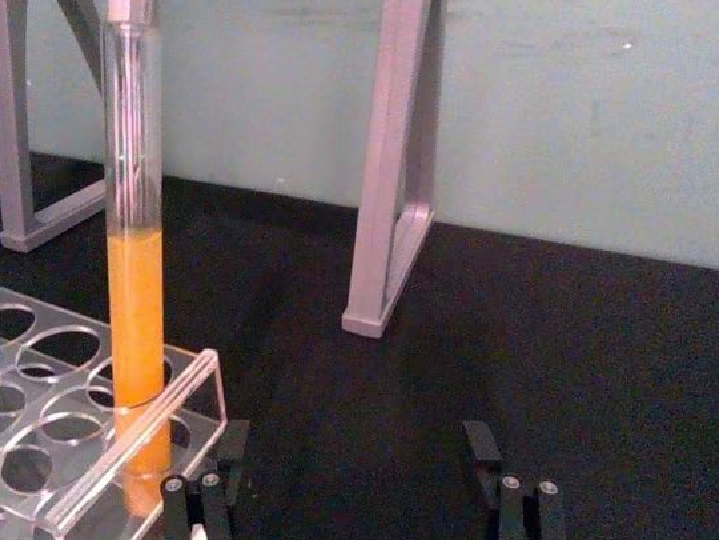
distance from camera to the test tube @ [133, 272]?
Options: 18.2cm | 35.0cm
18.2cm
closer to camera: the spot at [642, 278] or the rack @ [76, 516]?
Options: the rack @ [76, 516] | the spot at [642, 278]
the rack @ [76, 516]
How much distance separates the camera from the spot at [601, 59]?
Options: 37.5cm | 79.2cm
37.5cm
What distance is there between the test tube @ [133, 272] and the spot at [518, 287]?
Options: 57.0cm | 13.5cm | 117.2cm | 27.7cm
27.7cm
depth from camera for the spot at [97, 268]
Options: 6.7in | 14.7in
14.7in
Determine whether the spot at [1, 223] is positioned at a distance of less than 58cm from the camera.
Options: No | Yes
Yes
